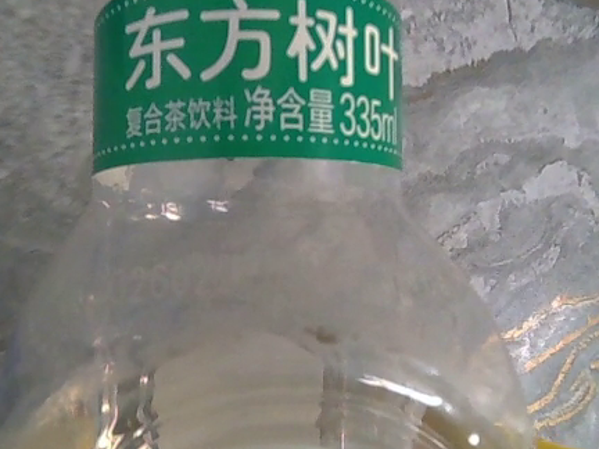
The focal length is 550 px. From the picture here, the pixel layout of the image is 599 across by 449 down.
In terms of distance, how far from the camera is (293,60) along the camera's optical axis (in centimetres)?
7.4

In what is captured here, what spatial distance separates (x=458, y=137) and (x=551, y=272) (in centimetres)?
3.5

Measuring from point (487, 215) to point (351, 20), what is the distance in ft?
0.185

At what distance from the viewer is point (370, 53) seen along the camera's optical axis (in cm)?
8.1

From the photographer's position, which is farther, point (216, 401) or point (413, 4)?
point (413, 4)

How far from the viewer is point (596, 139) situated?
4.74 inches

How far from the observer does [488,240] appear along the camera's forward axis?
117 mm

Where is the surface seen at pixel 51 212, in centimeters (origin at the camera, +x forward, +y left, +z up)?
(10.3, 4.8, 0.2)

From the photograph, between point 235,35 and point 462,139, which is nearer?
point 235,35

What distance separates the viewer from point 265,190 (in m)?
0.072

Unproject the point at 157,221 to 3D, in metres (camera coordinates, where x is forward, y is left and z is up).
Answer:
(0.072, 0.019, 0.000)

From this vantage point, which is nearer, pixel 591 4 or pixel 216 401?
pixel 216 401

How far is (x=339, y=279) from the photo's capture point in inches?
2.63

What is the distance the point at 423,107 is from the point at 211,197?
0.060 m

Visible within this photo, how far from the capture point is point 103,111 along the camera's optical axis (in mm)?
79

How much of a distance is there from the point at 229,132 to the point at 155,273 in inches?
0.83

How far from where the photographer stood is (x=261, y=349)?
2.31 inches

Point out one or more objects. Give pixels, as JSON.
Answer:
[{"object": "clear bottle", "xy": [250, 326]}]
